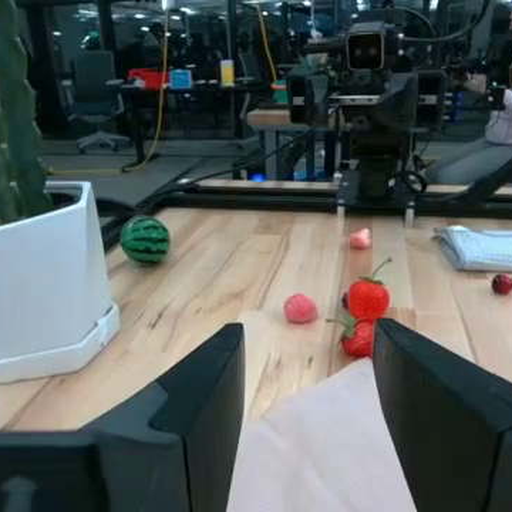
Before I do anything, I need to know how wide the green striped ball at x=147, y=235 is. Tell me briefly.

2.3 in or so.

For the green striped ball at x=147, y=235 and the white pot at x=17, y=272, which is farther from the camera? Answer in a sentence.

The green striped ball is the more distant one.

How far off is the cloth at x=491, y=251 from whoever took this picture? Tell me briefly.

Depth: 21.9 in.

How much is the distance from the cloth at x=491, y=251 to the green striped ball at x=147, y=235? Answer in a sentence.

The distance is about 16.6 in.

